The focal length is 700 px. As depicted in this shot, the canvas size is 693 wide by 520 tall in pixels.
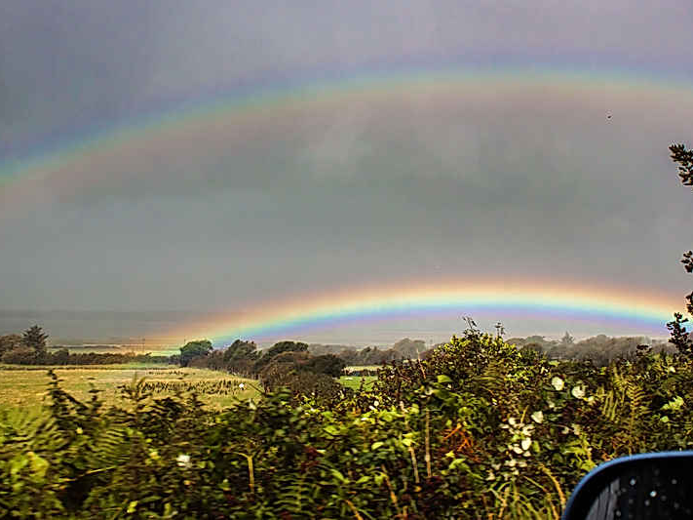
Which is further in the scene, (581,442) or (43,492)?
(581,442)

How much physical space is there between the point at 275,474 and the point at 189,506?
1.19 ft

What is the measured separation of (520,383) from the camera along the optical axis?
3725mm

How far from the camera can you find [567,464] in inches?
124

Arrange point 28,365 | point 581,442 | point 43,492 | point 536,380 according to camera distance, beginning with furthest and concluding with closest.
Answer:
point 28,365 → point 536,380 → point 581,442 → point 43,492

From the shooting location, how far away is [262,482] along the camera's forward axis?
2732 millimetres

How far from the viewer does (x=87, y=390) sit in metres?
3.15

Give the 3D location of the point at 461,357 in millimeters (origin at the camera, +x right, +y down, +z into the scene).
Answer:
(727, 617, 4426)

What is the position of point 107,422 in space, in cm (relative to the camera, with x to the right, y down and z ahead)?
(-97, 66, 281)

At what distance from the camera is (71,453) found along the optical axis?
103 inches

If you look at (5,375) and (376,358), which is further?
(376,358)

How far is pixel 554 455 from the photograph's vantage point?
3158mm

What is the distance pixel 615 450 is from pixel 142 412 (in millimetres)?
2132

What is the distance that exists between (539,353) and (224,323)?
14.4 ft

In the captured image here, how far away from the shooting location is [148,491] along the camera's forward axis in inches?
99.5

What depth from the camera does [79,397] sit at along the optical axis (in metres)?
3.04

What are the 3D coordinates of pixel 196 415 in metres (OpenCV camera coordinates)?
(-0.66, 0.68, 3.04)

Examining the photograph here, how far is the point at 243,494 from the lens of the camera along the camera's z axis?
2688 mm

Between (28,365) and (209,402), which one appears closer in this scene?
(209,402)

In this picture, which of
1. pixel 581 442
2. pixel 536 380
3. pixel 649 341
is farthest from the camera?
pixel 649 341

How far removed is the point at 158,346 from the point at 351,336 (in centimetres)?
285

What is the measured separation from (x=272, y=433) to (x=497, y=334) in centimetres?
289

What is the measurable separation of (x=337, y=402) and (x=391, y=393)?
1.09 feet
